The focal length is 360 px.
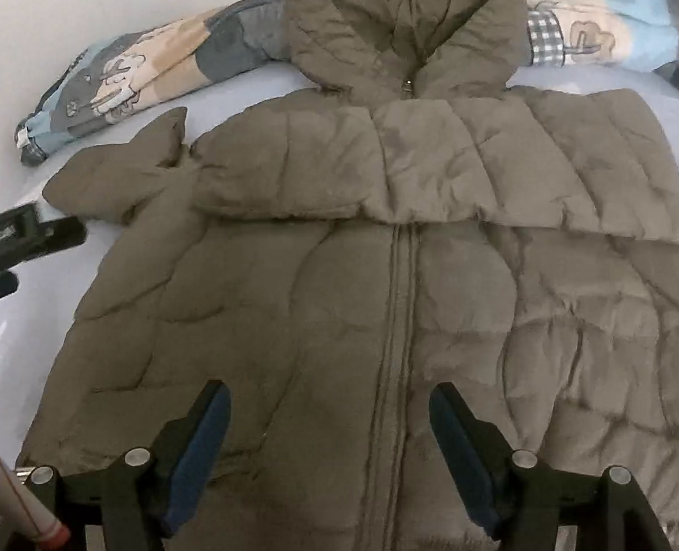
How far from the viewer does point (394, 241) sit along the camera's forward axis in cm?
20.7

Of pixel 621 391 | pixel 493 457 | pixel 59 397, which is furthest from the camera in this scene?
pixel 59 397

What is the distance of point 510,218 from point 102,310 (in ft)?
0.93

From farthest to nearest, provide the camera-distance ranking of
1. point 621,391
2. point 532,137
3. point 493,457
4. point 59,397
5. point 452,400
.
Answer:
point 532,137 → point 59,397 → point 621,391 → point 452,400 → point 493,457

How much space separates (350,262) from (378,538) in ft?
0.47

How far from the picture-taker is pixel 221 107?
48.7 centimetres

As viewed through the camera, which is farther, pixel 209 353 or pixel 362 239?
pixel 362 239

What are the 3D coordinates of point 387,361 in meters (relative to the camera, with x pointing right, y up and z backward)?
(0.023, -0.041, -0.165)

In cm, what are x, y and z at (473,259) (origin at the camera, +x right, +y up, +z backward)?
(7.5, 1.0, -19.0)

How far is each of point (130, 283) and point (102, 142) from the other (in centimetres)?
53.9

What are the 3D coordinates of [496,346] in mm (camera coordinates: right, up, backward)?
(75, -33, -157)

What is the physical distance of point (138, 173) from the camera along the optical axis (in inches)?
11.35

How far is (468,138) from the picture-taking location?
239 millimetres

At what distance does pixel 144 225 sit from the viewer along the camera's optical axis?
0.864 ft

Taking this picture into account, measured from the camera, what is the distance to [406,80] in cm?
37.1

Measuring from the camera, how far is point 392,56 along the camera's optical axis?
38.4cm

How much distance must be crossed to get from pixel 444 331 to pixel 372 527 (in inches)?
3.83

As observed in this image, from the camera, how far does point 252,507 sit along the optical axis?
13.1cm

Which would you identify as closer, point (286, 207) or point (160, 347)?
point (160, 347)

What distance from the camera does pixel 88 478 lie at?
0.06 m

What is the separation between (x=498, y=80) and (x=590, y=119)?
14.4cm

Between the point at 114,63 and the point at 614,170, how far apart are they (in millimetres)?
899

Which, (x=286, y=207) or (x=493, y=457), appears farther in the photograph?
(x=286, y=207)
